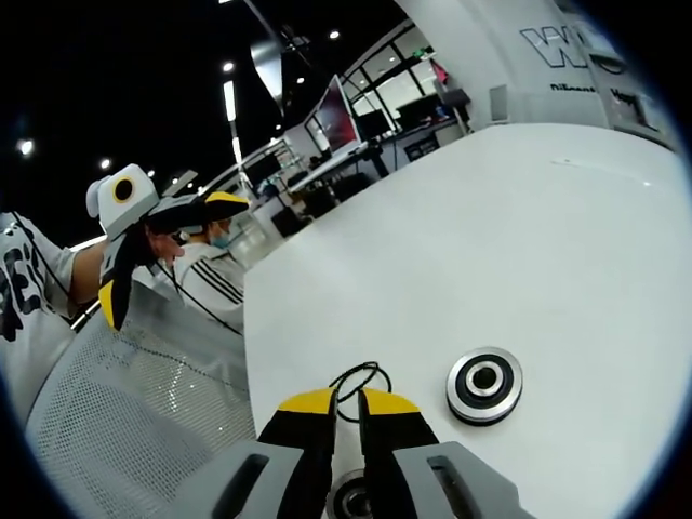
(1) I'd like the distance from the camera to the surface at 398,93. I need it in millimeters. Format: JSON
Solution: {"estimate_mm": 2802}
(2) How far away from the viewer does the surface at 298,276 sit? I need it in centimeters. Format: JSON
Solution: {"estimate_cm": 34.7}
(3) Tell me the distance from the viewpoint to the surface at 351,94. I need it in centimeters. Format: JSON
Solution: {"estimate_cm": 336.4}
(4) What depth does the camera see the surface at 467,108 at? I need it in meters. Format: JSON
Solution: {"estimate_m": 1.609}
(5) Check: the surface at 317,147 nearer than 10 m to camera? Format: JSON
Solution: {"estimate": true}
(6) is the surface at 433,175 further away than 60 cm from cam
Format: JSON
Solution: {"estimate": false}
